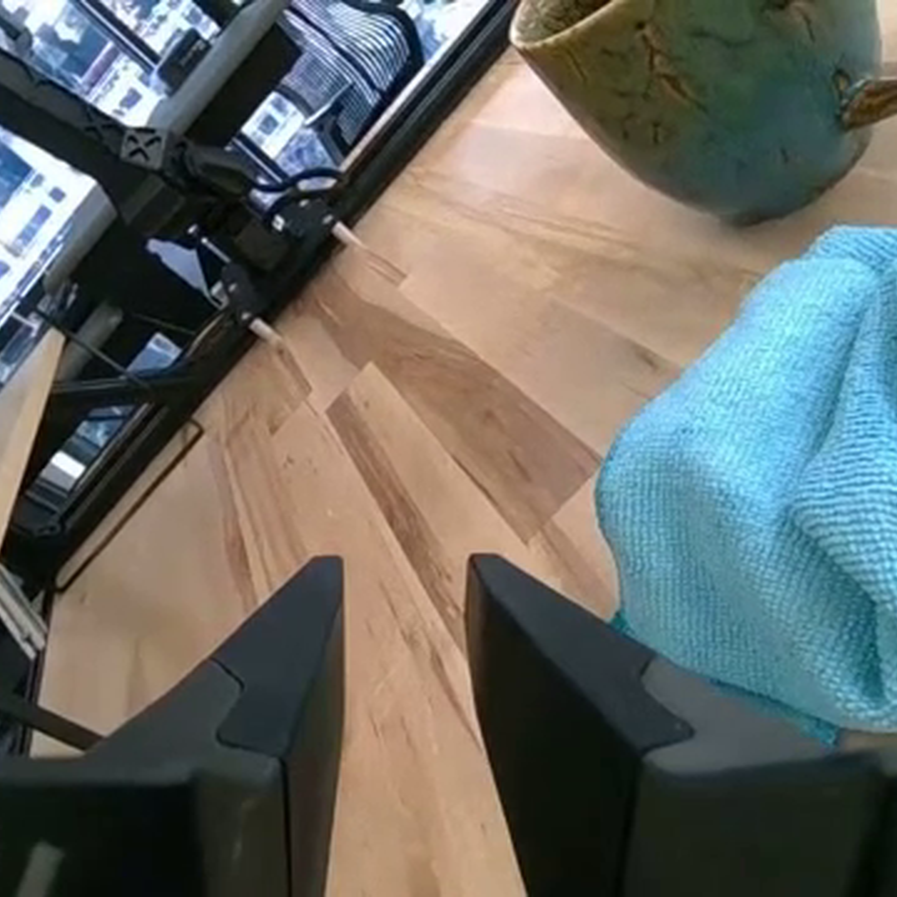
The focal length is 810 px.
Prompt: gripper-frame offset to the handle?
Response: right by 16.0 cm, up by 7.1 cm, forward by 17.9 cm

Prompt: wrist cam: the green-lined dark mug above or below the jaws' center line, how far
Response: up by 7.2 cm

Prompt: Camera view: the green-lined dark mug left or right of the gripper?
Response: right

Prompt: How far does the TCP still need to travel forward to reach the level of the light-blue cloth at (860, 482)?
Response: ~5.4 cm

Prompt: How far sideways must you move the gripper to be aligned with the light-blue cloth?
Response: right by 9.5 cm

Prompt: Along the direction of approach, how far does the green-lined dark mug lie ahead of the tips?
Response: ~18.5 cm

